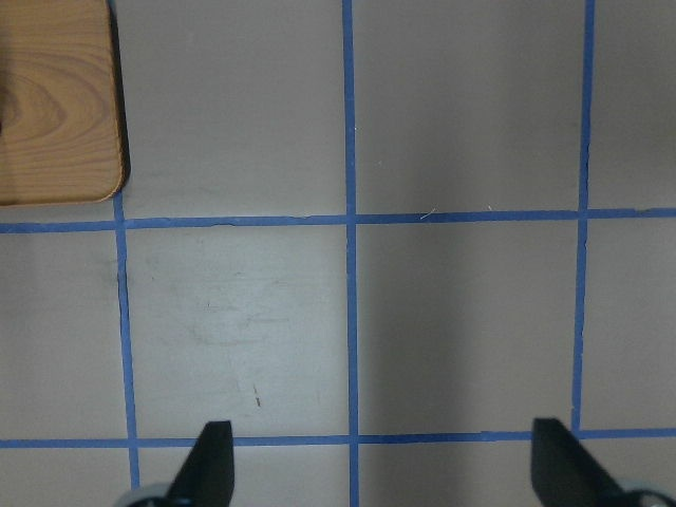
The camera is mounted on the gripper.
Query: distance the point at (70, 270) and the point at (485, 490)
In meters, please. Answer in a sentence.
Result: It's about 0.506 m.
Query: Looking at this photo, what's the depth of the point at (368, 116)? In meters, please. Tell me briefly.
Result: Roughly 0.500 m.
Query: depth of the point at (525, 48)
In meters, please. Tell me briefly.
Result: 0.493 m or so.
Query: Tell me the distance from the viewpoint to the point at (174, 27). In meters, please. Tell me briefly.
Result: Close to 0.492 m.
Query: Tell me the distance from the viewpoint to the point at (555, 406). In meters, please. Answer in a sentence.
Result: Its depth is about 0.527 m.
Query: How far from the camera would you say the point at (365, 454) is? In meters, please. Answer in a sentence.
Result: The point at (365, 454) sits about 0.532 m away.
